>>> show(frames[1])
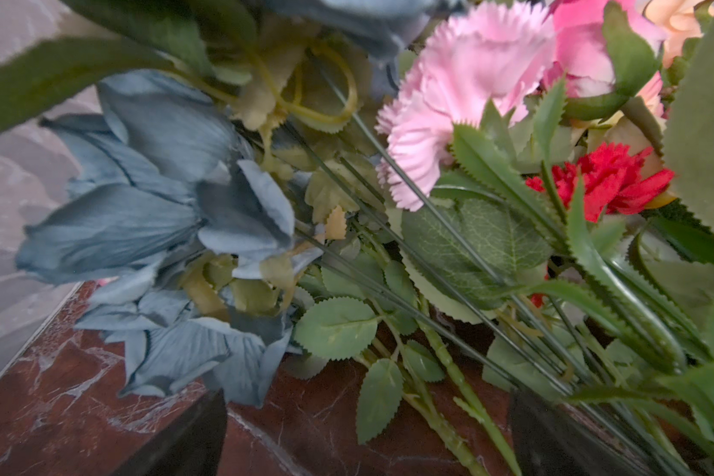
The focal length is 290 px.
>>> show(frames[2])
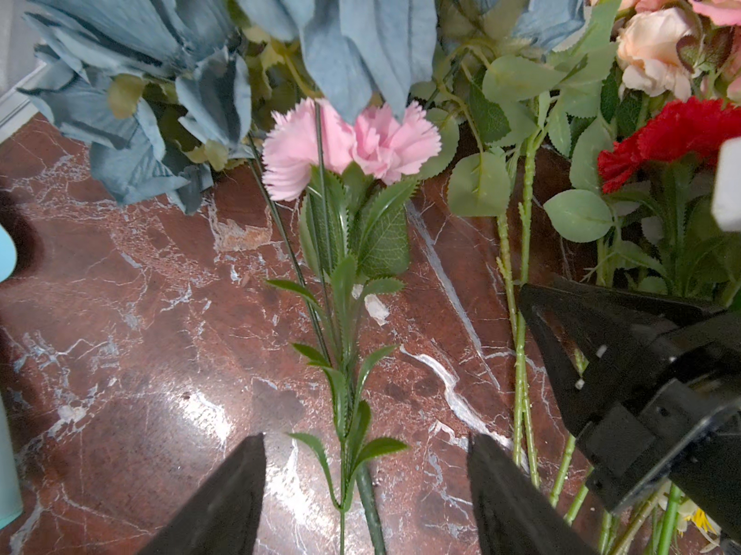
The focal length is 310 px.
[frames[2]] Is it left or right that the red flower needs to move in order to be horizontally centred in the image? left
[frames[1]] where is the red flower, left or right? right
